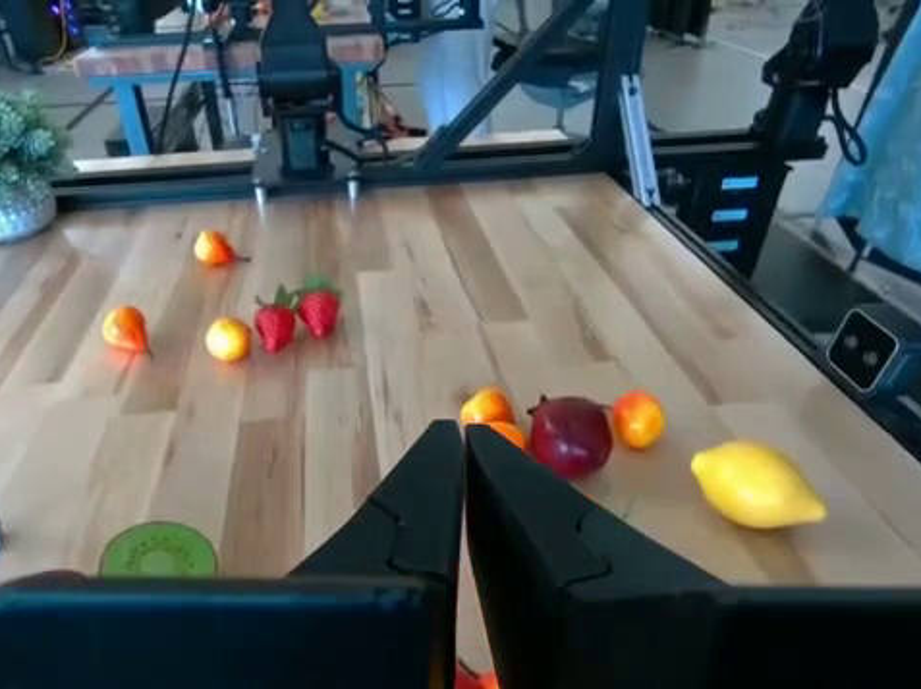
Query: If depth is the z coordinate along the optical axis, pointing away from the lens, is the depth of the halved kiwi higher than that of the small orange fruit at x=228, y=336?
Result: No
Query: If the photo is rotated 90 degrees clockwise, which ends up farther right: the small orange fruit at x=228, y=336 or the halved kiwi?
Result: The small orange fruit
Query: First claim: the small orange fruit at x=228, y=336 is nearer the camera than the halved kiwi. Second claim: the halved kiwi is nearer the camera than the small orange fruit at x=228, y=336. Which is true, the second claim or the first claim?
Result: The second claim
